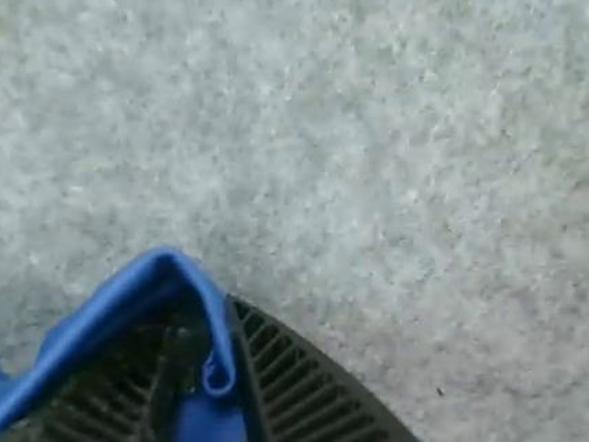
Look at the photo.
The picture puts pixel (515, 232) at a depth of 0.134 m.
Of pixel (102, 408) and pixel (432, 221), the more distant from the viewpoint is pixel (432, 221).
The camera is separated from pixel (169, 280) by 0.114 m.
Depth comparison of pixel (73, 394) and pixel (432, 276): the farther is pixel (432, 276).
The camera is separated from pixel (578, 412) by 0.141 m.
